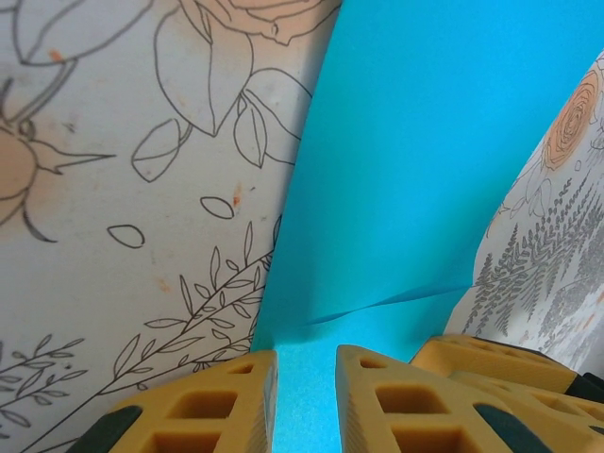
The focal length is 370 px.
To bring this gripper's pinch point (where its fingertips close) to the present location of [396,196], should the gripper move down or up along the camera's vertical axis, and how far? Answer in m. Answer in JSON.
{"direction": "up", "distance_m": 0.042}

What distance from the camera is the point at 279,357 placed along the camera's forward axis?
0.308 feet

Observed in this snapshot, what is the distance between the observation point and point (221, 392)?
0.231 ft

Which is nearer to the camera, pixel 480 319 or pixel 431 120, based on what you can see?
pixel 431 120

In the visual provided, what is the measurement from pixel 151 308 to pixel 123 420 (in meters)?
0.018

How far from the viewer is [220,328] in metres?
0.079

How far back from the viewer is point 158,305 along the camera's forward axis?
0.220 feet

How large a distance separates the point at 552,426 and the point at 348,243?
70mm

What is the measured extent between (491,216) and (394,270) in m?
0.052

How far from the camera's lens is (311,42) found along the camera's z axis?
0.064 meters

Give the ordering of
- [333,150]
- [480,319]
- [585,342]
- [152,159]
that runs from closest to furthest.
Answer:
[152,159]
[333,150]
[480,319]
[585,342]

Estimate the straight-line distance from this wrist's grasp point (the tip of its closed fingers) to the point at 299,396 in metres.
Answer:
0.019

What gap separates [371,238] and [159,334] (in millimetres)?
55

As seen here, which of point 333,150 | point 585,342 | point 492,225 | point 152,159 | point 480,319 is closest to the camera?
point 152,159

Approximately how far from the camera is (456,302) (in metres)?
0.150

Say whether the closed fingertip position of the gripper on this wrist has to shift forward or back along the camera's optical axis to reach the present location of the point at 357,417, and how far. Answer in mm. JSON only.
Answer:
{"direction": "back", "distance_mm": 29}

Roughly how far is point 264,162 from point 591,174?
7.77 inches

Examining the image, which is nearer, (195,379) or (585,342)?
(195,379)

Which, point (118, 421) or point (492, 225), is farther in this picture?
point (492, 225)

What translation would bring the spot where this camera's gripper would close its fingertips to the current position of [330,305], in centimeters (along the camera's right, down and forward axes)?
(0.7, -1.4, 0.4)

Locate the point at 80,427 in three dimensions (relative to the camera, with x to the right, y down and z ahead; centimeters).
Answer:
(-4.0, 3.7, 6.8)

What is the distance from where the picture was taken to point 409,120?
0.280ft

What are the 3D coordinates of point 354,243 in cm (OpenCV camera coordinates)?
(1.4, 0.4, 9.3)

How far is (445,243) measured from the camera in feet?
0.402

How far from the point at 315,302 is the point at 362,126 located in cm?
4.4

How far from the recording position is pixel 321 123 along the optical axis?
7.2 centimetres

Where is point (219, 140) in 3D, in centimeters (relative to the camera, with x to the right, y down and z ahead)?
(-1.3, -1.4, 6.1)
